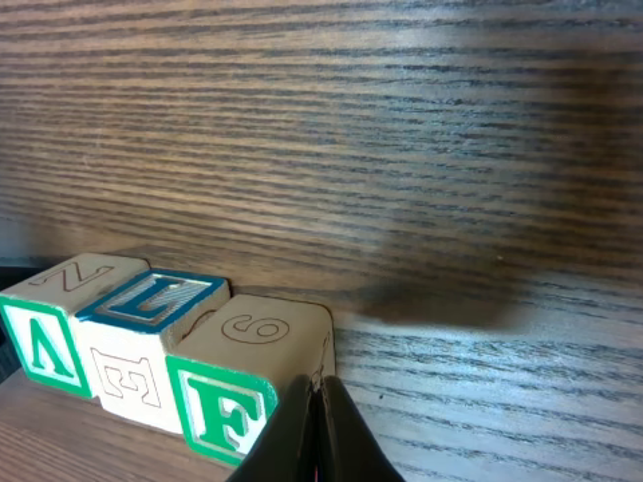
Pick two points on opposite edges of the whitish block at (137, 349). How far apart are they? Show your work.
True size ≈ 4.0 cm
Endpoints: (115, 412), (165, 271)
Size in the image = √((165 - 115)² + (412 - 271)²) = 150 px
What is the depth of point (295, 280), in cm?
11.5
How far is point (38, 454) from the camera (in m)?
0.225
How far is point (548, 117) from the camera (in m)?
0.078
